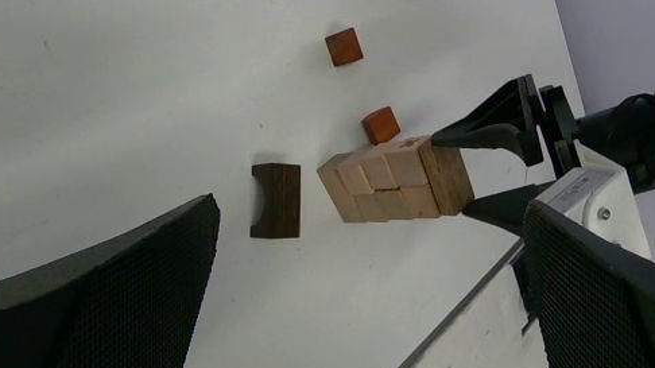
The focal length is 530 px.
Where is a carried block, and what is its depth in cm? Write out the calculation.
Position in the image: (344, 201)
Opposite edges: (332, 158), (346, 222)
Span in pixels = √((346 − 332)² + (222 − 158)²) = 66 px
Real span ≈ 6.4 cm
Distance = focal length × real span / span in pixels = 530 × 6.4 / 66 = 51.4 cm
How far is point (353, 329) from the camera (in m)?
0.50
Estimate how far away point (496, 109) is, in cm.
36.6
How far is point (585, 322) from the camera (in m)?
0.10
